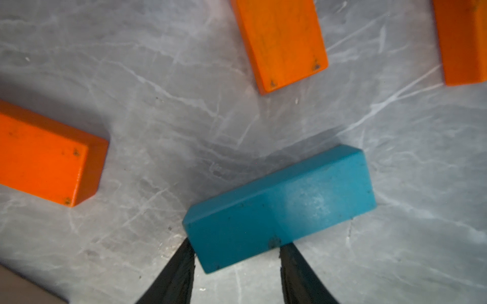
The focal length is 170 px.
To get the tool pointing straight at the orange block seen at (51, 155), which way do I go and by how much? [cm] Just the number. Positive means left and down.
8.3, -5.2

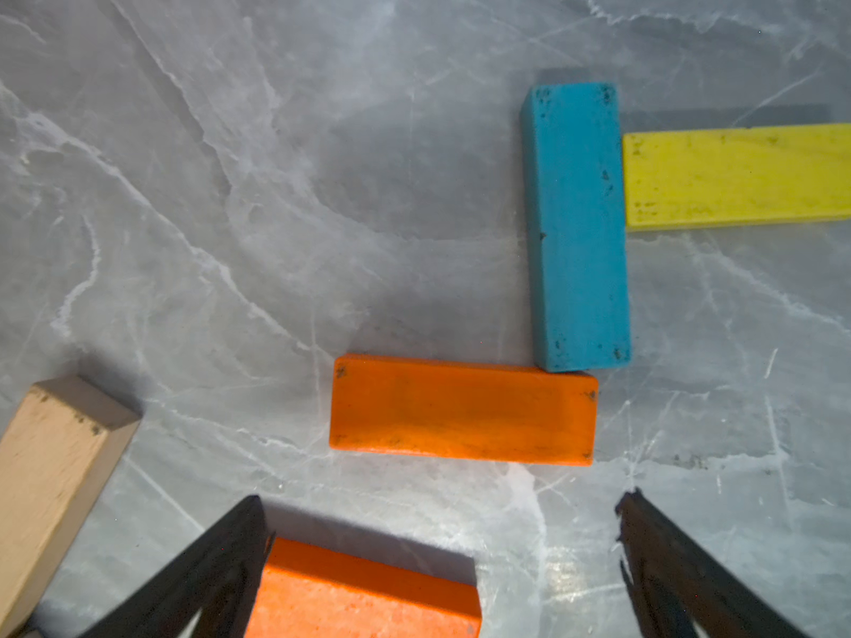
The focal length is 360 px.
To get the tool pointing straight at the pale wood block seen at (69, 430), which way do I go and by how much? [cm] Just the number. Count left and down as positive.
12.5, -0.2

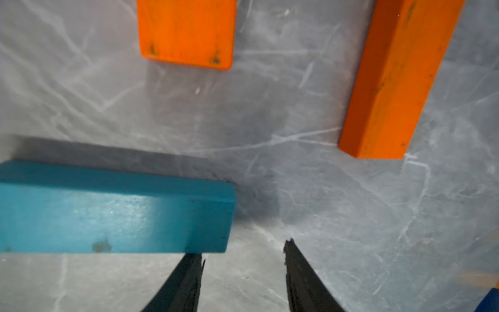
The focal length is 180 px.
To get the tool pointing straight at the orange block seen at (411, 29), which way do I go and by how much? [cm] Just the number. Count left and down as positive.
-6.6, -9.8

